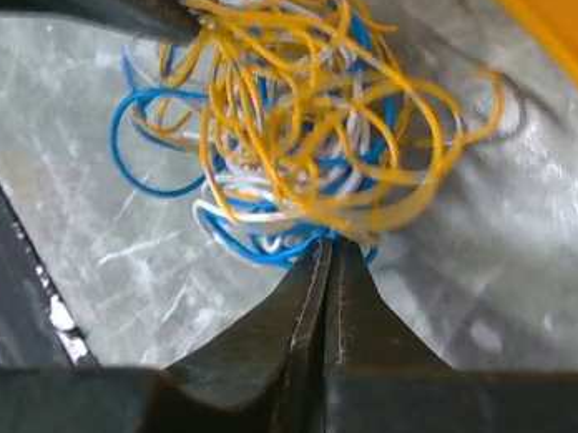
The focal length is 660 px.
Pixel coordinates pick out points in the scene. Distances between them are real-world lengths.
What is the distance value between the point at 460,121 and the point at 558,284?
0.042 meters

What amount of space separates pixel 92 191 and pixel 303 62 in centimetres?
14.4

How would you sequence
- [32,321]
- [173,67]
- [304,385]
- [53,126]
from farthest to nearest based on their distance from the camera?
[32,321] → [53,126] → [173,67] → [304,385]

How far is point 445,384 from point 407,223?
12.7cm

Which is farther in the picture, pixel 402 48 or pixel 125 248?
pixel 125 248

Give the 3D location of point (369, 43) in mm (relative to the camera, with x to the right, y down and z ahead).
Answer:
(18, -39, 146)

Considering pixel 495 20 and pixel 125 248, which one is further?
pixel 125 248

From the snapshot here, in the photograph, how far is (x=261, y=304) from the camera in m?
0.106

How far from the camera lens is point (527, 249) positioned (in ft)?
0.453

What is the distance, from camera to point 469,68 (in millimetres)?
144

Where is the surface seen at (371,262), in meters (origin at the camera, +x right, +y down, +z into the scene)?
(0.021, 0.012, 0.168)

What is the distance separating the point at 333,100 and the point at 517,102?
0.040m

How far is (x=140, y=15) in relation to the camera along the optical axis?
5.12 inches

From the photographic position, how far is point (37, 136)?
28.4 centimetres

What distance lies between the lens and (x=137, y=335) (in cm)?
24.4

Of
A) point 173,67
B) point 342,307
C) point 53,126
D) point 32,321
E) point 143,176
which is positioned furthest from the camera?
point 32,321

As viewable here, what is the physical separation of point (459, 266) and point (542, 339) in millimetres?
25

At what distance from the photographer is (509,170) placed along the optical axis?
139 millimetres

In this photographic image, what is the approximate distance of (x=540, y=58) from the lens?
132 mm

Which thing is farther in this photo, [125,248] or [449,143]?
[125,248]

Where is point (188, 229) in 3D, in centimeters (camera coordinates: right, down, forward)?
(-3.2, 0.4, 21.8)

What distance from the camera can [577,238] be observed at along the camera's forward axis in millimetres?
130

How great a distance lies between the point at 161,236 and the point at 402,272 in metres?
0.098
